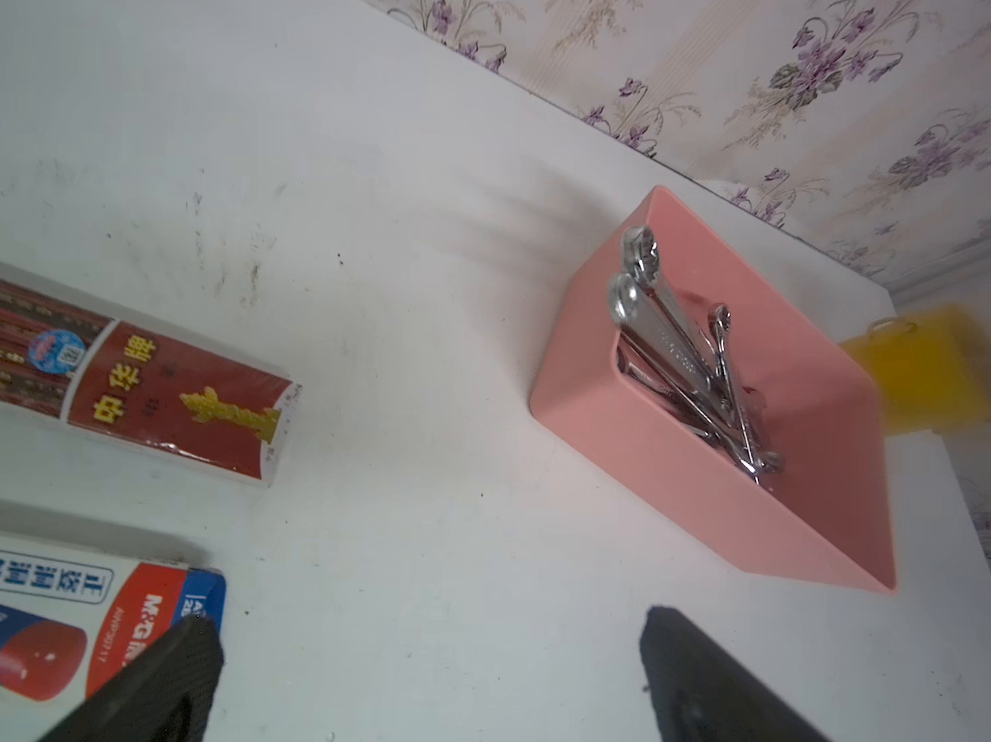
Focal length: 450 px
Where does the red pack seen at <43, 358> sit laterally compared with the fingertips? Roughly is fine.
left by 17 centimeters

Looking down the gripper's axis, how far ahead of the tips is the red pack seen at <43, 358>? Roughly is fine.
approximately 12 centimeters

